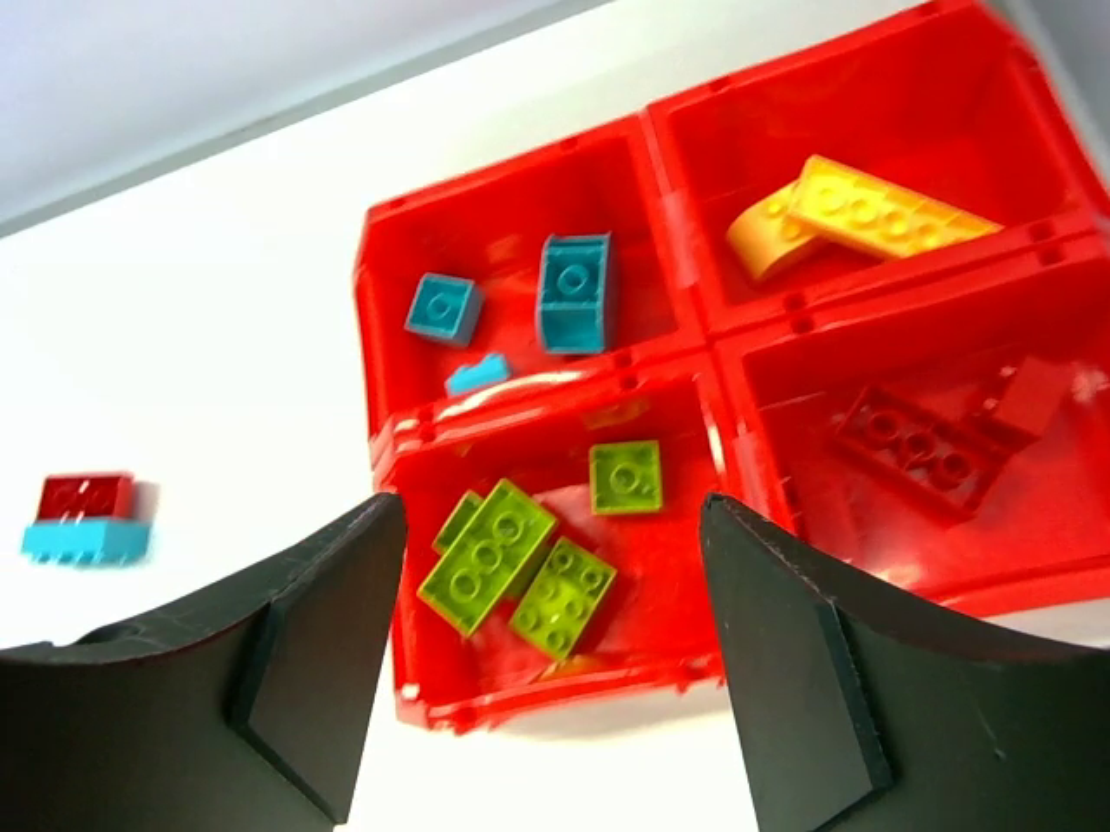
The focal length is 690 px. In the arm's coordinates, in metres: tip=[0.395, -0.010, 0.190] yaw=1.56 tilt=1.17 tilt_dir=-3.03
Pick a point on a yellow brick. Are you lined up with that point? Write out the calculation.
Yellow brick: pixel (765, 234)
Where the gripper would land, going straight down: (659, 569)
Error right in the picture ≈ 0.061 m
Error up in the picture ≈ 0.158 m
Picture right, in the arm's axes = (cos(yaw), sin(yaw)) = (cos(1.56), sin(1.56)) = (0.011, 1.000)
Picture up, in the arm's axes = (-sin(yaw), cos(yaw)) = (-1.000, 0.011)
Move = error right · picture right + error up · picture up = 0.061 · (0.011, 1.000) + 0.158 · (-1.000, 0.011) = (-0.157, 0.063) m
New position = tip + move = (0.395, -0.010) + (-0.157, 0.063) = (0.238, 0.053) m
Length of the move = √((-0.157)² + 0.063²) = 0.169 m
Lined up (within 0.02 m)? 0.169 ≥ 0.02, so no
